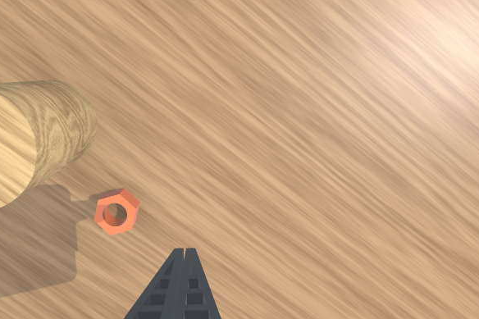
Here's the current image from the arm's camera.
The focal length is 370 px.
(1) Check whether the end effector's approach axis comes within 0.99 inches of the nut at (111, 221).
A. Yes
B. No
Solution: B
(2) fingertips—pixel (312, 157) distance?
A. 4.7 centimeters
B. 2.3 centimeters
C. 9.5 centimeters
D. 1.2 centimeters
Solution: C
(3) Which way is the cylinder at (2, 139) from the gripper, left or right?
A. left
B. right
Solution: A
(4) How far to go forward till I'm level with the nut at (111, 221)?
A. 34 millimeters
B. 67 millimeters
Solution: B
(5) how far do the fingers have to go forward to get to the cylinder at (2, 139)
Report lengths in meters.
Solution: 0.009 meters.
